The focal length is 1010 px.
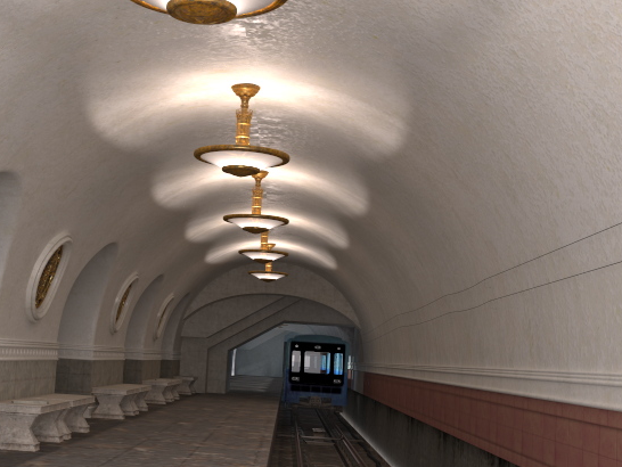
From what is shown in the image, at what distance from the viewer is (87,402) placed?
13.5 m

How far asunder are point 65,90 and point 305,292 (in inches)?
824

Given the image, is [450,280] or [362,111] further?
[450,280]

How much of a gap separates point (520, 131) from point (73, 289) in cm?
1076

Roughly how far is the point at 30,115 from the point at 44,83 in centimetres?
51

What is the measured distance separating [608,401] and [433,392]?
8687 mm

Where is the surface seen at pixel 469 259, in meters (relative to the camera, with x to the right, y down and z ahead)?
(1.78, 0.29, 11.65)

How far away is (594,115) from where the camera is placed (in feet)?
21.1

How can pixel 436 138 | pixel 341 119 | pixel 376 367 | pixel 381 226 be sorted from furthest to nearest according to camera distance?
1. pixel 376 367
2. pixel 381 226
3. pixel 341 119
4. pixel 436 138

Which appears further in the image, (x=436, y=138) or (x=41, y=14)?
(x=436, y=138)

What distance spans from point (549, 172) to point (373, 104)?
2768mm

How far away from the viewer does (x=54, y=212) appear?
1174 centimetres

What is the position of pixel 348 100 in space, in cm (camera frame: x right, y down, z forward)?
(37, -134, 1038)

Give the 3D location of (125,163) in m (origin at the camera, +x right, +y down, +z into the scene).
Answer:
(-2.30, -0.87, 12.45)

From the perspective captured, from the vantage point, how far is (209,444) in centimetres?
1323

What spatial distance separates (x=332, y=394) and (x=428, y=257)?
21706 mm

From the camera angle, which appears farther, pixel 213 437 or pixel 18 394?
pixel 213 437

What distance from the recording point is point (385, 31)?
26.2ft

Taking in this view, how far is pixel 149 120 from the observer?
36.8 ft

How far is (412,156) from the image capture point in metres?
10.9

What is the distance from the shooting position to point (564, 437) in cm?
845

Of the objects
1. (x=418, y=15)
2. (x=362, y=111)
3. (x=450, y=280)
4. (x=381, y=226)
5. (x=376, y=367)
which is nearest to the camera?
(x=418, y=15)

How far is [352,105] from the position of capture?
10.5 metres
